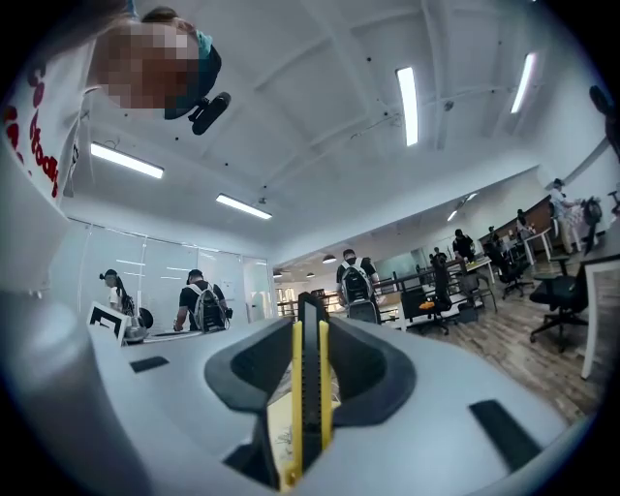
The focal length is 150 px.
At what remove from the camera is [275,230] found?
460.5 centimetres

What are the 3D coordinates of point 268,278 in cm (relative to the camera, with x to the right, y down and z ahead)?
(-117.8, 93.7, 409.9)

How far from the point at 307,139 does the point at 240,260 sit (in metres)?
3.165

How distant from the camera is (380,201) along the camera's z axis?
304.0 centimetres

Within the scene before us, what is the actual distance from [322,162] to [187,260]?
11.662 ft

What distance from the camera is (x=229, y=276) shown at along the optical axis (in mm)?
3150

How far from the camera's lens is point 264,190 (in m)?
3.401

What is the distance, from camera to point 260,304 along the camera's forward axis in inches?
142.99

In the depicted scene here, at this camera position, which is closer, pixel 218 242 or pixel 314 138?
pixel 314 138

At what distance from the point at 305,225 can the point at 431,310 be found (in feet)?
11.103

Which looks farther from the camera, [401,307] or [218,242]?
[218,242]

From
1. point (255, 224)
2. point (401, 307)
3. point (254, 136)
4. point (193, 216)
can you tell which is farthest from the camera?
point (255, 224)

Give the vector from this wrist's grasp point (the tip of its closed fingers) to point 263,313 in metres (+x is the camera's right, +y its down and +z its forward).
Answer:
(-1.232, 1.740, 3.500)

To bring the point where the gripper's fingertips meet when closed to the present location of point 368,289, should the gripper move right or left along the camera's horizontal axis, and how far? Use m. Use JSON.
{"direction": "right", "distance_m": 0.680}

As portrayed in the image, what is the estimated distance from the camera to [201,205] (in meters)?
3.103

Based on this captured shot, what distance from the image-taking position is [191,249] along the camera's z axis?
103.89 inches

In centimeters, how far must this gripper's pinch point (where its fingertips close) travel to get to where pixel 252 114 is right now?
285.7

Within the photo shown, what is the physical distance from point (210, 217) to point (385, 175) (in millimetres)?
4386

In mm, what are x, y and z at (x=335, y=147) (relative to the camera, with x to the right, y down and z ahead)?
(379, -1431, 1876)

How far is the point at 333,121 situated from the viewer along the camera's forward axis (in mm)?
2147

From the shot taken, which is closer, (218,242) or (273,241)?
(218,242)

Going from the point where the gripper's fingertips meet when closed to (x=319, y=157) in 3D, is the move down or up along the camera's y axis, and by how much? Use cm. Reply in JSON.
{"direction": "up", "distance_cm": 137.8}

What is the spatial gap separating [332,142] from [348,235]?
2.035 m

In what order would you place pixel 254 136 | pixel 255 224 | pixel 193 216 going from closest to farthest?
pixel 254 136 → pixel 193 216 → pixel 255 224

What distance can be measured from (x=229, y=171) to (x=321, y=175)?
2083 millimetres

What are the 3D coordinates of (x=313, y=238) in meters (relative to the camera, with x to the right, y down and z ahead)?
(0.101, -0.194, 3.808)

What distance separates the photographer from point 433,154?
243.4 cm
